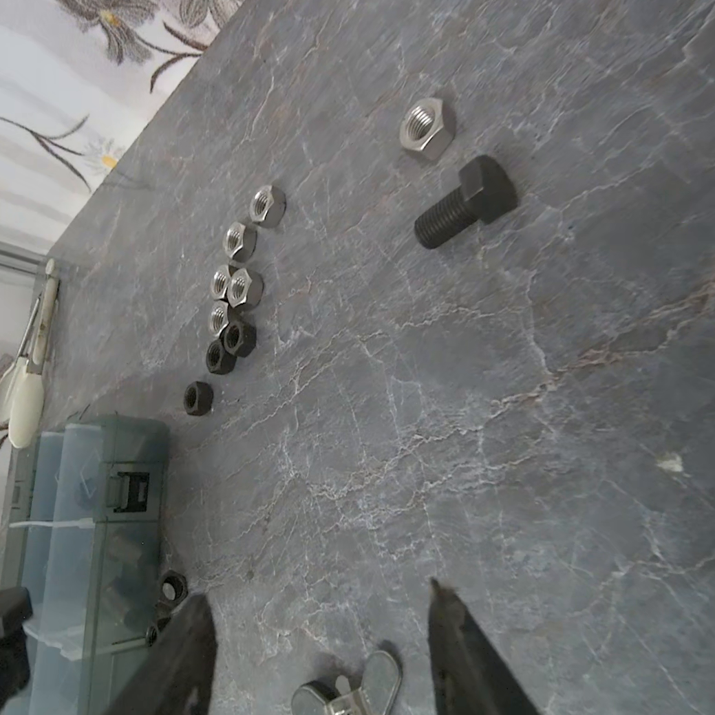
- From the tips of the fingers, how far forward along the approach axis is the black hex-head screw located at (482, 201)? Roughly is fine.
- In the gripper's forward direction, the gap from the tips to the black hex-head screw located at (482, 201) measures 13 cm.
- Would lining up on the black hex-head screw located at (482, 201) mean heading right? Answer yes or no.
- Yes.
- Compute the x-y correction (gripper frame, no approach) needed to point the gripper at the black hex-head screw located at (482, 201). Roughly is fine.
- The alignment correction needed for the black hex-head screw located at (482, 201) in the gripper's own frame is 7 cm right and 6 cm up.
